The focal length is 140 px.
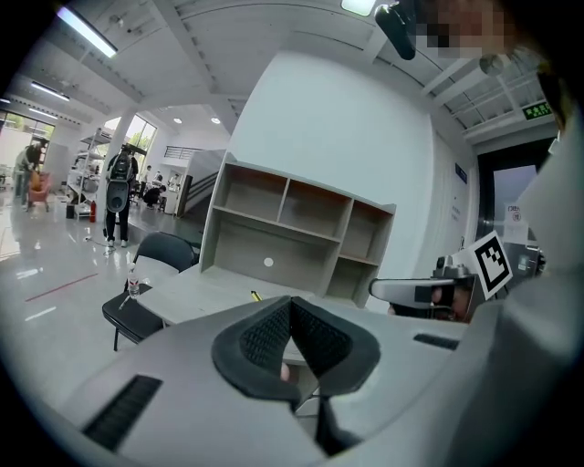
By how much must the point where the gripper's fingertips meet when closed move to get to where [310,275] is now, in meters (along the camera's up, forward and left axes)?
(-0.198, 0.647, -0.101)

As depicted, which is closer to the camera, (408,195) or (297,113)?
(297,113)

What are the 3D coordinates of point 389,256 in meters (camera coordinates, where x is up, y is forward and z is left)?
(-0.168, 0.777, -0.636)

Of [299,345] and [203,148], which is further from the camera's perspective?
[203,148]

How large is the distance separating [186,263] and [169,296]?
394 millimetres

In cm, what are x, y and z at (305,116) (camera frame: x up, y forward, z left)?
(68.4, 67.6, -8.2)

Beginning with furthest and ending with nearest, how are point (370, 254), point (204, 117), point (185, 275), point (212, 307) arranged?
point (204, 117) > point (370, 254) > point (185, 275) > point (212, 307)

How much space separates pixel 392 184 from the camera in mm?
738

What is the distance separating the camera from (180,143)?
2.97 meters

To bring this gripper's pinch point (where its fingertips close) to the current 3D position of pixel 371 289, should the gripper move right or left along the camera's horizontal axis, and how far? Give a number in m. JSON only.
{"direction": "right", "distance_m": 0.100}

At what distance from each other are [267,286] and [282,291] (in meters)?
0.08

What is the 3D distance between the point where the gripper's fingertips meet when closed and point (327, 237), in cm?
52.8

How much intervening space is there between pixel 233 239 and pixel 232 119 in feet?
9.73

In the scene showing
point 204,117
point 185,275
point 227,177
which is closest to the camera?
point 185,275

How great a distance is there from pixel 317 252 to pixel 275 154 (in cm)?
58.5

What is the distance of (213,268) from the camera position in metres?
0.69

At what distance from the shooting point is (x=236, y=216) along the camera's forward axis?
27.72 inches

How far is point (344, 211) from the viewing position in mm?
659

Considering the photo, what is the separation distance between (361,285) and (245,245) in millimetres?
701

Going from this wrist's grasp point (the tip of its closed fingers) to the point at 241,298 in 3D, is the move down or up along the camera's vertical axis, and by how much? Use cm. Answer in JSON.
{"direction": "down", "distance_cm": 23.1}

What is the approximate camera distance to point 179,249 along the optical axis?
2.325 ft

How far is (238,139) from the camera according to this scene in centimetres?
67.0

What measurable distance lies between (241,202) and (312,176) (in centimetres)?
40.8

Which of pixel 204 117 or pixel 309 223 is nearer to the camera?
pixel 309 223

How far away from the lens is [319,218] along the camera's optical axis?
735 millimetres

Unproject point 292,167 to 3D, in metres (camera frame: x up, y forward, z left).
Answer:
(0.343, 0.700, -0.005)

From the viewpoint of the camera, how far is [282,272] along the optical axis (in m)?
0.75
